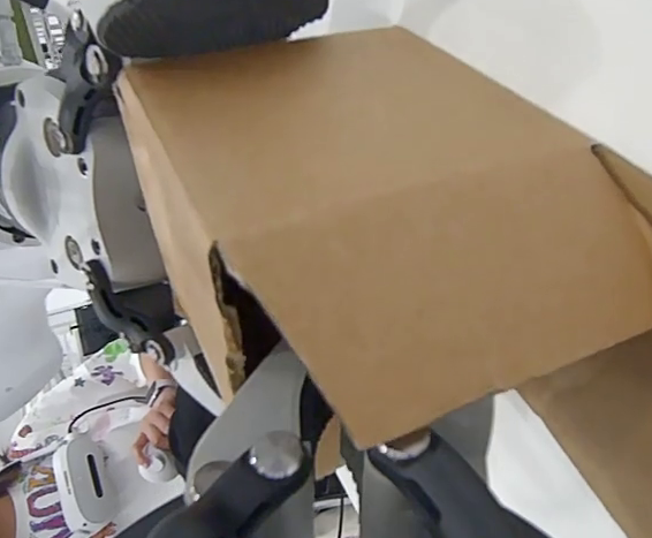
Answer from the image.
Prompt: Camera-to-carton at (376, 201) range in mm? A rough figure will do. Answer in a sentence.
Response: The camera sees the carton at (376, 201) at a depth of 99 millimeters.

Prompt: Could you estimate how far point (468, 122) is from the camera in mm? A rough figure will do. Tell me briefly.
Response: From the lens, point (468, 122) is about 118 millimeters away.

Prompt: camera to point (265, 444) distance pls
(in mm) A rough figure will do. Answer in a sentence.
Response: The estimated depth of point (265, 444) from the camera is 86 millimeters.

Prompt: Along the viewing direction, how far away is point (107, 381) in mm? A rough figure will do. Tell me briefly.
Response: Point (107, 381) is at a depth of 1031 millimeters.

Prompt: Is point (468, 103) or point (524, 270) the nearer one? Answer in a sentence.
Response: Comparing how far point (468, 103) and point (524, 270) are from the camera, the nearer is point (524, 270).

Prompt: Estimate how far the carton at (376, 201) lies from point (107, 381) in the physical scene. (in mm) A rough figure will do. Answer in a sentence.
Response: The actual distance between point (107, 381) and the carton at (376, 201) is close to 1044 millimeters.

Prompt: How far does the camera sit from point (308, 196) in mm? A rough figure will do. Tell me briefly.
Response: The camera's distance to point (308, 196) comes out to 100 millimeters.

